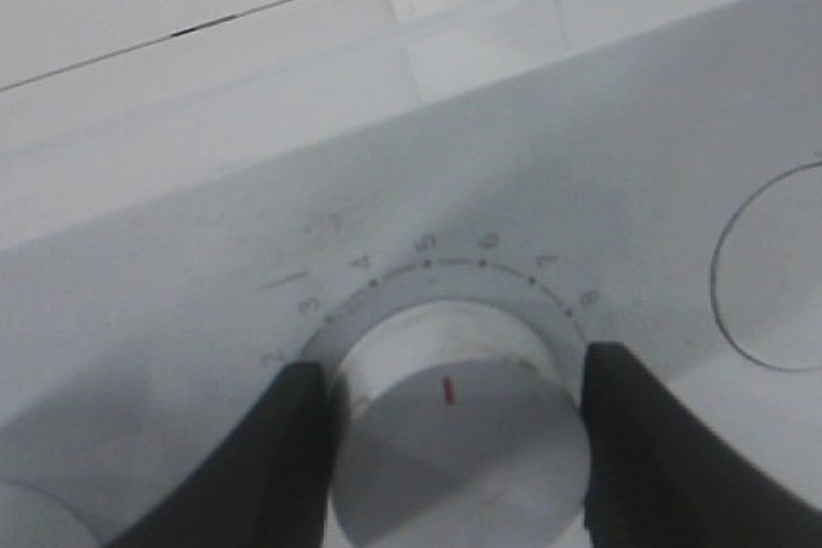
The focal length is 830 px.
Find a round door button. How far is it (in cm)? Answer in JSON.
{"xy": [816, 266], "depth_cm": 13.5}
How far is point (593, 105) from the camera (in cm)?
12.1
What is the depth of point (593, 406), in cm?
10.8
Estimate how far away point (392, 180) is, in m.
0.12
